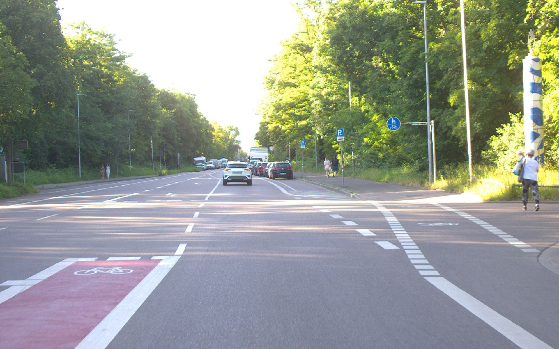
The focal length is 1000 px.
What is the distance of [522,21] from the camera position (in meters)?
46.0

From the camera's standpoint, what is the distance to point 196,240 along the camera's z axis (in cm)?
1828

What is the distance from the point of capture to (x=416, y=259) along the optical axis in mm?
14695

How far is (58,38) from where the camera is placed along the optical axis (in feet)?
174

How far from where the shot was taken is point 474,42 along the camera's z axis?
38345mm

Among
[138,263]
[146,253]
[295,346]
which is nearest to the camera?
[295,346]

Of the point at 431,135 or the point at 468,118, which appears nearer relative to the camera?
the point at 468,118

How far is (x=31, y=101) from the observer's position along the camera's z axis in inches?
1861

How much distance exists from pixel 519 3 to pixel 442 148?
30.4 feet

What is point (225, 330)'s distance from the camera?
345 inches

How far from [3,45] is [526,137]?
924 inches

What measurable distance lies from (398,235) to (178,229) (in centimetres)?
486

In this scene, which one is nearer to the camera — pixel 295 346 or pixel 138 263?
pixel 295 346

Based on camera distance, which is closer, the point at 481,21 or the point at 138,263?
the point at 138,263

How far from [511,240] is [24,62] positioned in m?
32.4

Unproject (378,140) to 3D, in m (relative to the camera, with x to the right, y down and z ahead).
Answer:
(7.31, -2.23, 72.57)

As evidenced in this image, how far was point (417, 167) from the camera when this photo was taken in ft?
193

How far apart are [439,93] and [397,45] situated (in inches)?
158

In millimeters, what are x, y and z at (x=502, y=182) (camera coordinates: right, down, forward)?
(7945, 413, 35316)

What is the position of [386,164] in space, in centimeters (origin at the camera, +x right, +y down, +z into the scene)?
(768, -44, 7055)

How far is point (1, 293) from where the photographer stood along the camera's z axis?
11.3 meters

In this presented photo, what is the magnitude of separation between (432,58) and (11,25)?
19.9 m

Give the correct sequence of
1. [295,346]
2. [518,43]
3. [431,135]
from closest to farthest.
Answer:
[295,346] < [518,43] < [431,135]
